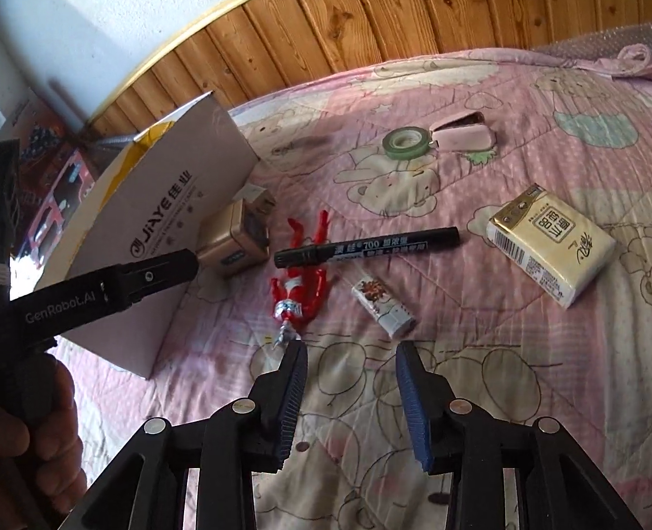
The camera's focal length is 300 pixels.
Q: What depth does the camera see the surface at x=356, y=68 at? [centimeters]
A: Around 42.6 centimeters.
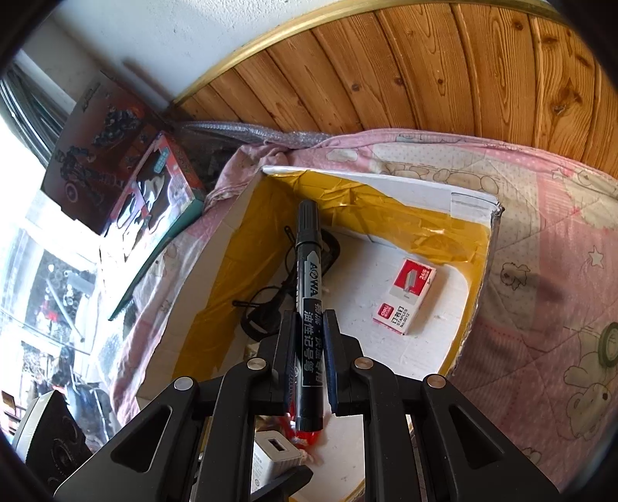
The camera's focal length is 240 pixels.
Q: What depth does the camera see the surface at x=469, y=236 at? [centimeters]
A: Around 14.3 centimeters.
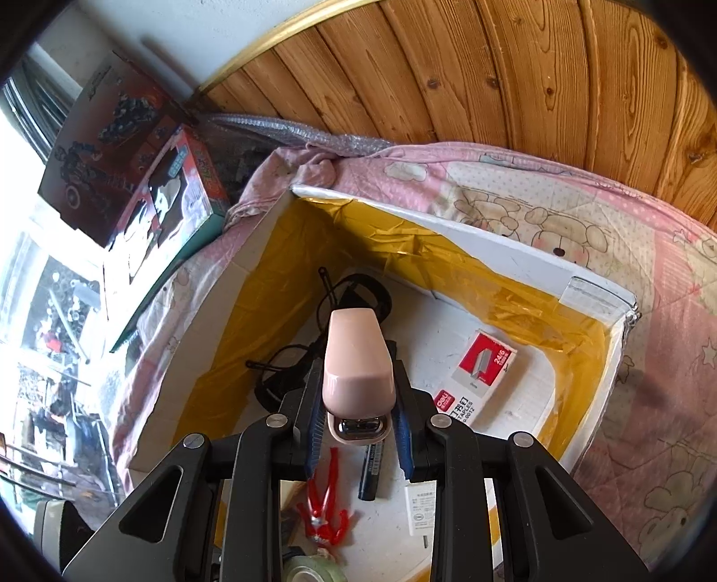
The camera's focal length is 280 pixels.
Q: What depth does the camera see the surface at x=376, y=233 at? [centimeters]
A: Around 17.5 centimeters.
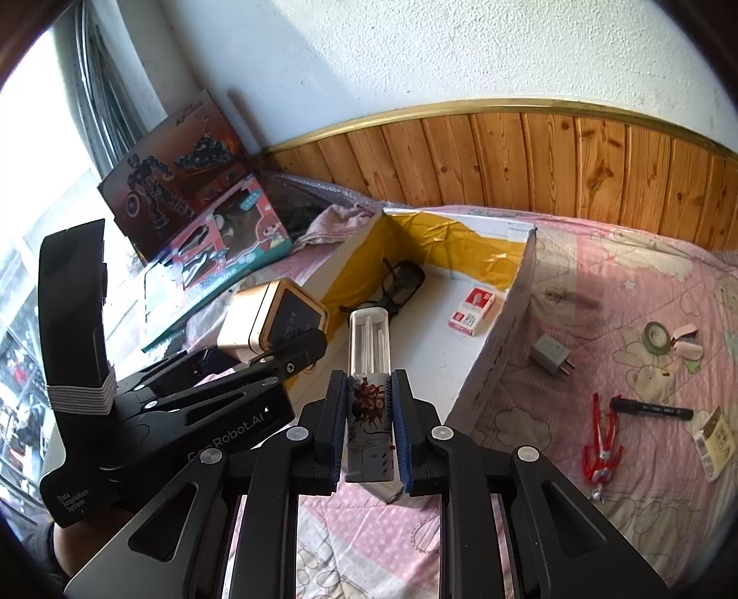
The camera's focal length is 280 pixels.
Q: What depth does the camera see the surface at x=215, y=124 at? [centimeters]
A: Around 58.2 centimeters.
